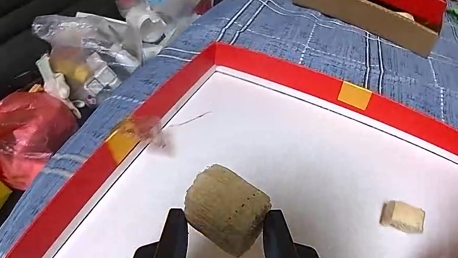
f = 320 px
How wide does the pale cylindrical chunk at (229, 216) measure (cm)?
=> about 3.0 centimeters
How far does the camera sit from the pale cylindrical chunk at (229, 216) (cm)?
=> about 10.6 centimeters
